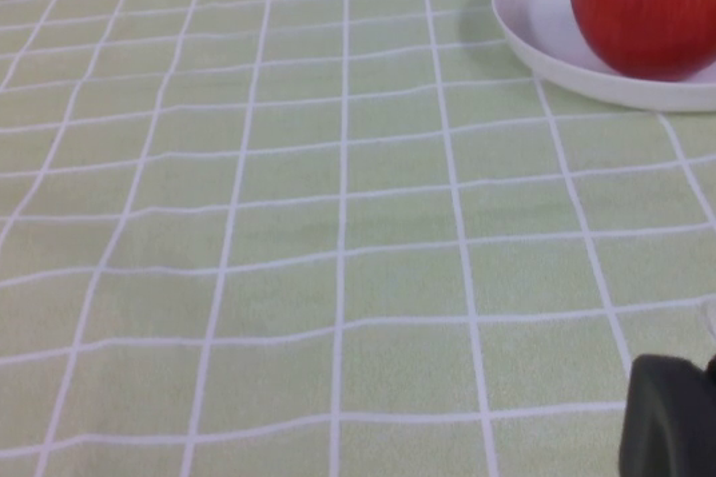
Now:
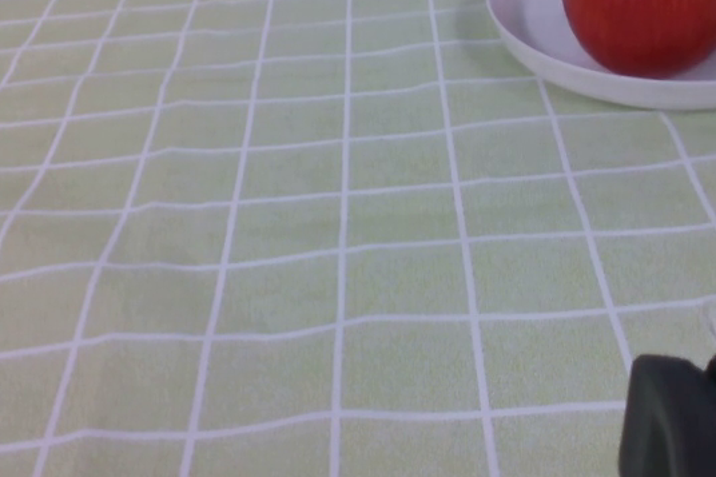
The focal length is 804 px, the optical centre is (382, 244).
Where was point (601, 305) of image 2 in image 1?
[600, 305]
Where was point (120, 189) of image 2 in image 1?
[119, 193]
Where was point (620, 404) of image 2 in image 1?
[619, 404]
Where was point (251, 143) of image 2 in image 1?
[249, 147]
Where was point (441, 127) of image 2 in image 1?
[439, 129]
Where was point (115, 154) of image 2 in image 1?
[114, 158]
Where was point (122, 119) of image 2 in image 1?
[120, 123]
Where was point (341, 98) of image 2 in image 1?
[338, 100]
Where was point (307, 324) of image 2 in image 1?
[306, 327]
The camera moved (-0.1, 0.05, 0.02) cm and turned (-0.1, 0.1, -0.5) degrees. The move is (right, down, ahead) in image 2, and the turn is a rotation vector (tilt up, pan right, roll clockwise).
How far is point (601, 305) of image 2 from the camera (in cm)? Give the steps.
Match in image 1: (600, 305)
Lens distortion: small
Without the rotation = (600, 305) rotated by (0.1, -0.1, 0.5) degrees = (598, 305)
Shift in x = 598 − 601 = -3 px, too small to triangulate
Depth by eye ≈ 27.9 cm
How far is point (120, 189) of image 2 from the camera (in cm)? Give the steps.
Match in image 1: (119, 193)
Lens distortion: small
Without the rotation = (119, 193) rotated by (0.1, -0.1, 0.5) degrees = (118, 189)
Shift in x = 118 − 120 = -2 px, too small to triangulate
Depth by eye ≈ 35.5 cm
